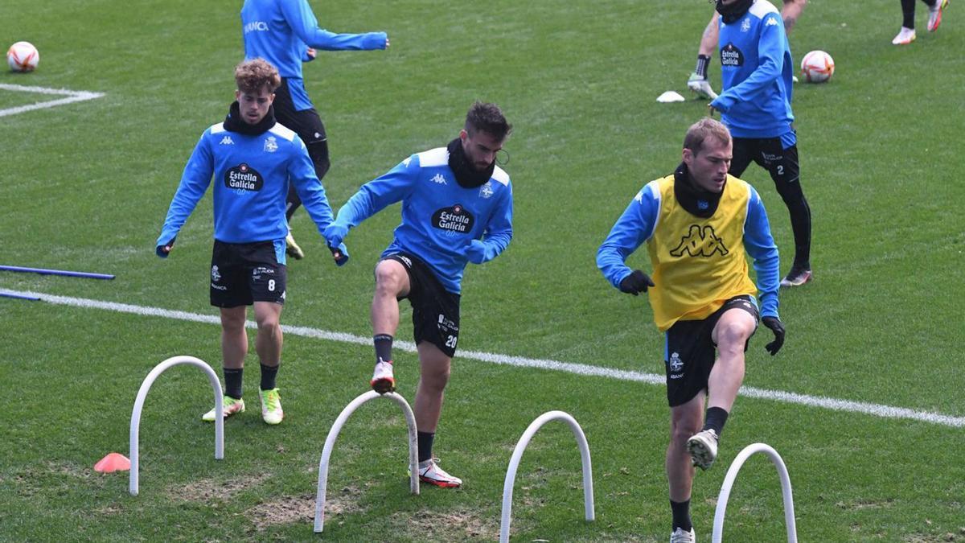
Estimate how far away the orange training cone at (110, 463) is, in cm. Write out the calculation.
Edges: (93, 466), (130, 460)
Actual size: about 21.2 cm
Size in pixels = sqrt((130 - 93)^2 + (466 - 460)^2) = 37 px
Focal length: about 2700 px
Depth = focal length * actual size / size in pixels = 2700 * 21.2 / 37 = 1547.0 cm
